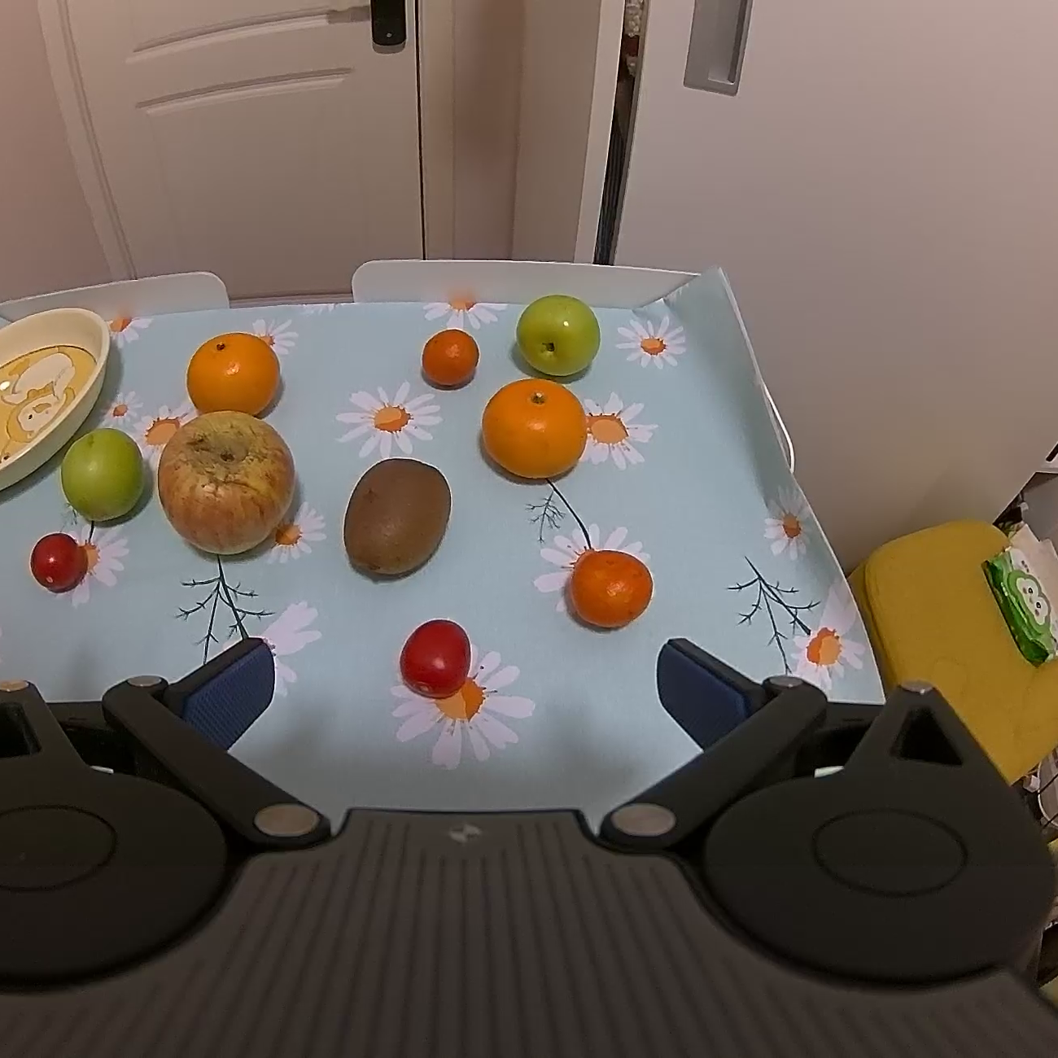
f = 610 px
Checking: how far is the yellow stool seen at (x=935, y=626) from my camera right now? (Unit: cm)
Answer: About 62.9 centimetres
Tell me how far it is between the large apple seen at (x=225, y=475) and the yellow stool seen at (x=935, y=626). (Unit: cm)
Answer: About 85.7 centimetres
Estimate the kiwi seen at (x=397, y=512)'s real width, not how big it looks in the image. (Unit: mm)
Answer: About 48 millimetres
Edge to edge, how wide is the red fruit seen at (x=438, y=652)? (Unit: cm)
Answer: About 3.1 centimetres
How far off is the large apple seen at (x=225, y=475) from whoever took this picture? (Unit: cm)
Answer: About 27.0 centimetres
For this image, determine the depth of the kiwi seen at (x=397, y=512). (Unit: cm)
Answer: About 28.7 centimetres
